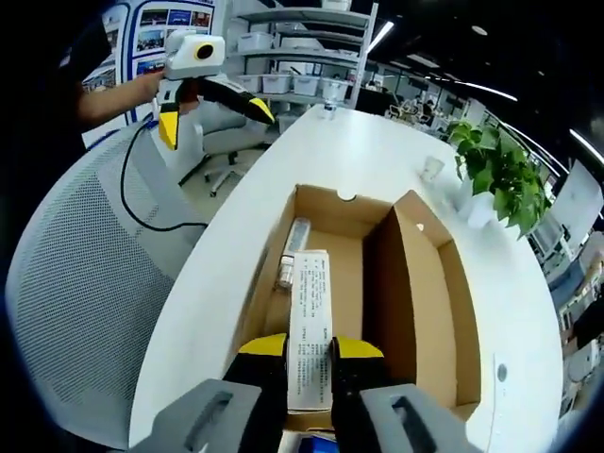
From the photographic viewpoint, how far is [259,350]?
0.274ft

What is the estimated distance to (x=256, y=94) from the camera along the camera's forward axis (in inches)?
66.36

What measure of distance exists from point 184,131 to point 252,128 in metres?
0.651

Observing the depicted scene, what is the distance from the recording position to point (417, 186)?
1.766 feet

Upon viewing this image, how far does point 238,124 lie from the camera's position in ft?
4.870

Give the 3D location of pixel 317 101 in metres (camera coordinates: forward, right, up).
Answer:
(1.741, 0.075, 1.505)

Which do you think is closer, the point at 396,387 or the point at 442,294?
the point at 396,387

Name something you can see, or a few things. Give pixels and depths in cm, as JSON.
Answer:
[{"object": "open shoe box", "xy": [415, 283], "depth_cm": 20.1}, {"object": "white carton", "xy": [309, 321], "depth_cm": 12.1}]

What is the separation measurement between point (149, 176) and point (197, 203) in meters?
1.444

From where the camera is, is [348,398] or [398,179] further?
[398,179]

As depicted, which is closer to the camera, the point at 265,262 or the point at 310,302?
the point at 310,302

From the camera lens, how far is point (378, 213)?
0.978 feet

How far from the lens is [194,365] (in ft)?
0.590

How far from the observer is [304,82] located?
1659 mm

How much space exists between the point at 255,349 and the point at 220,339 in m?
0.168

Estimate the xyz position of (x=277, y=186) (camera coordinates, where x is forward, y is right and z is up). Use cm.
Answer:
(42.7, -7.2, 12.5)

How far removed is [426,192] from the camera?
519mm

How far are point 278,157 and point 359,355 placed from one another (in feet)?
1.783
